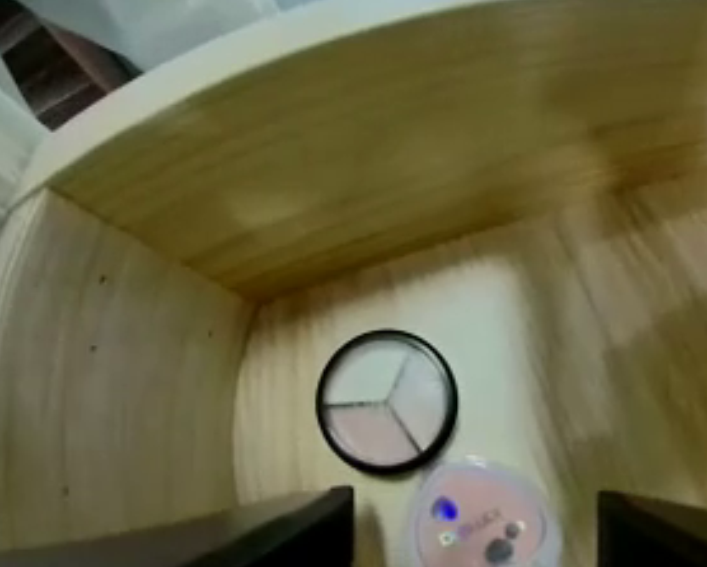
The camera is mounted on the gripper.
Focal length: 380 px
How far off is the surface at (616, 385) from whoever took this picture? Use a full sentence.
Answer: The surface at (616, 385) lies at roughly 4.6 inches from the camera.
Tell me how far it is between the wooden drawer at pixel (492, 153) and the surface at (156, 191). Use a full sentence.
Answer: The wooden drawer at pixel (492, 153) and the surface at (156, 191) sit about 3.7 inches from each other.
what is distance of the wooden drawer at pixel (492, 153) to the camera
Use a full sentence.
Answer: The distance between the lens and the wooden drawer at pixel (492, 153) is 4.3 inches.
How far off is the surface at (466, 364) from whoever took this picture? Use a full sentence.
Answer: The surface at (466, 364) appears at a camera distance of 5.4 inches.
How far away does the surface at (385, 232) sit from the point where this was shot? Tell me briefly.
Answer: The camera depth at the surface at (385, 232) is 5.6 inches.
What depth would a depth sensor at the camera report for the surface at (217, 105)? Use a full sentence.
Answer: Measured from the camera, the surface at (217, 105) is 3.2 inches away.
